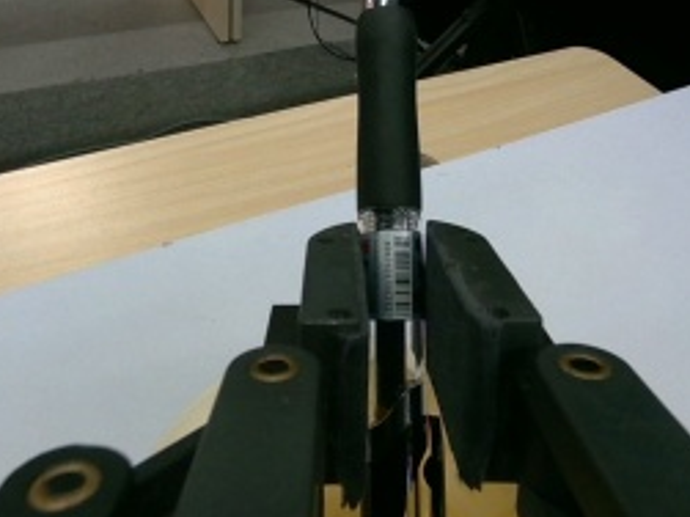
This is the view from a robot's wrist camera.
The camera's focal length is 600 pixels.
what is distance of point [408, 127] to the camera
I need it in inches. No need to be exact. 4 inches
What's the depth to point [537, 397]? I need it in inches. No need to be exact. 3 inches
Along the viewing direction, how far away is point [553, 364]? I need it in inches. No need to be exact. 3 inches
Measure point [408, 127] to point [636, 166], straight line. I need it in inches. No need to be exact. 12 inches
From this vantage point, how far off is point [573, 218]? I need it in inches. No need to be exact. 13 inches
